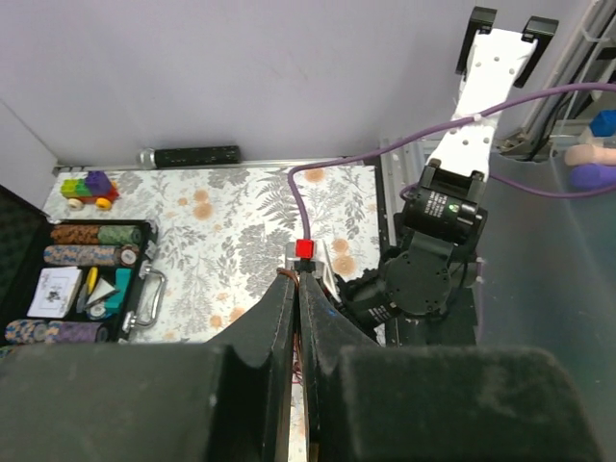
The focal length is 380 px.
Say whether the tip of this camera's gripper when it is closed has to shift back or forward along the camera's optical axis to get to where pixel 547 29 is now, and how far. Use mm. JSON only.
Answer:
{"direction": "forward", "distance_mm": 260}

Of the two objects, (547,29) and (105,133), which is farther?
(105,133)

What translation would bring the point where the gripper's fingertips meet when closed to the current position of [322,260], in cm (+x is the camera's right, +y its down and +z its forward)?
(2.5, 1.0, 25.3)

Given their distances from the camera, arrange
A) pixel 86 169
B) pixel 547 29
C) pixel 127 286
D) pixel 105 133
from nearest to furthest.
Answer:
pixel 547 29
pixel 127 286
pixel 105 133
pixel 86 169

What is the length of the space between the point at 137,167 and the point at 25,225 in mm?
244

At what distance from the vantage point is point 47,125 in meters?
0.784

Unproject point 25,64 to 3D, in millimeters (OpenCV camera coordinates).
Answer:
(-489, -301, 663)

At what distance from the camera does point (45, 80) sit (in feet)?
2.264

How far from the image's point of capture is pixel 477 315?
0.605 meters

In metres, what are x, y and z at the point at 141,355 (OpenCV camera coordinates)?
(-0.014, 0.011, 0.033)

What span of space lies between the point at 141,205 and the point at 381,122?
0.521 m

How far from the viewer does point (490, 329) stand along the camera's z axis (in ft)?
1.940

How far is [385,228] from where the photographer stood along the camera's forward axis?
0.703 metres

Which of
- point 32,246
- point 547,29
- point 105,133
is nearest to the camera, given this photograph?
point 547,29

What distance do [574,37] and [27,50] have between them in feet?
2.912

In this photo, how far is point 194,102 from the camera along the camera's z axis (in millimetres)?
726

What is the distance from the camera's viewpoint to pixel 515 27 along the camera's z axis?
580 millimetres

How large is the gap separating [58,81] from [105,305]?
1.395 feet

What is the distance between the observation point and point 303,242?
1.270 ft

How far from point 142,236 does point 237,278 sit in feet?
0.636

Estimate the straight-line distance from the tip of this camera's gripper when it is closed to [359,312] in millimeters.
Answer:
286

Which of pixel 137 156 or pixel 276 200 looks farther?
pixel 137 156

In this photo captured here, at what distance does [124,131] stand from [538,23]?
743 mm

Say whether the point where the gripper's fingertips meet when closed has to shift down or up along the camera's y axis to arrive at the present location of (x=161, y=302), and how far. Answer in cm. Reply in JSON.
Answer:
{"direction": "down", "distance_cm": 10.2}

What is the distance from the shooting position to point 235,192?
2.545ft

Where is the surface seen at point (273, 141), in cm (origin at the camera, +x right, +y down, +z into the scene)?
(-5.7, -19.8, 81.0)

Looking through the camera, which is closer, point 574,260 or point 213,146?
point 574,260
